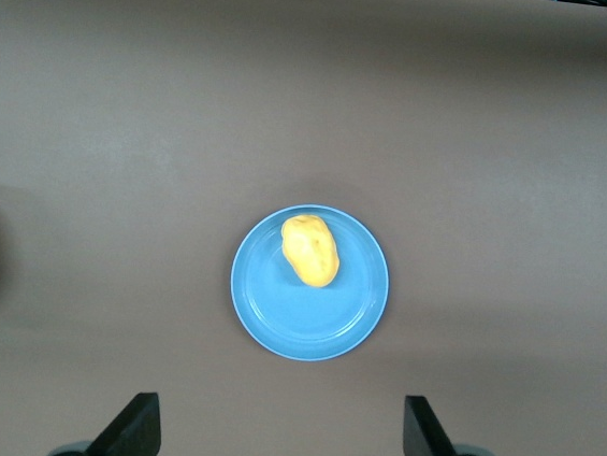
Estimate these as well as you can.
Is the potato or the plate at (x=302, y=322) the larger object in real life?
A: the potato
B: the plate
B
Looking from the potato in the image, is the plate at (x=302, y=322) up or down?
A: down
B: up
A
